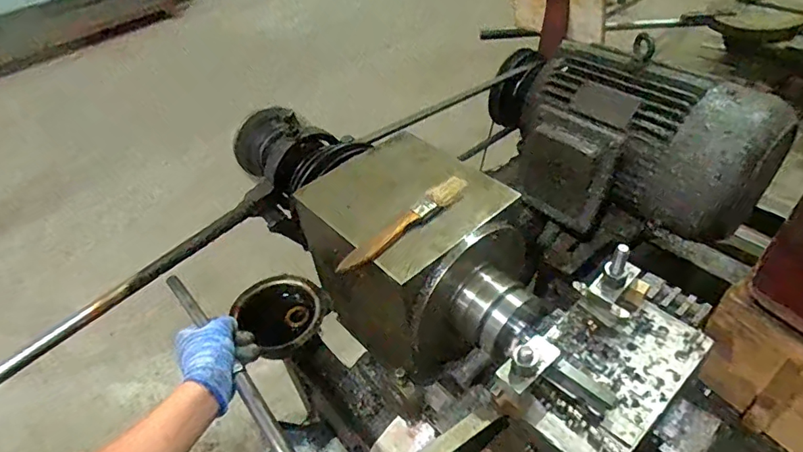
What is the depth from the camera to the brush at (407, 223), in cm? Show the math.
Edge pixels: (335, 271), (465, 180)
True span across the line of sight ≈ 14.4 cm
Span in the image = √((465 - 335)² + (271 - 180)²) = 159 px
Focal length ≈ 490 px
Depth = focal length · true span / span in the image = 490 · 14.4 / 159 = 44.4 cm
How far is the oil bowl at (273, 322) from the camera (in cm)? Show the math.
Edge pixels: (254, 343), (321, 288)
True span across the line of sight ≈ 12.5 cm
Span in the image = √((321 - 254)² + (343 - 288)²) = 87 px
Depth = focal length · true span / span in the image = 490 · 12.5 / 87 = 70.4 cm
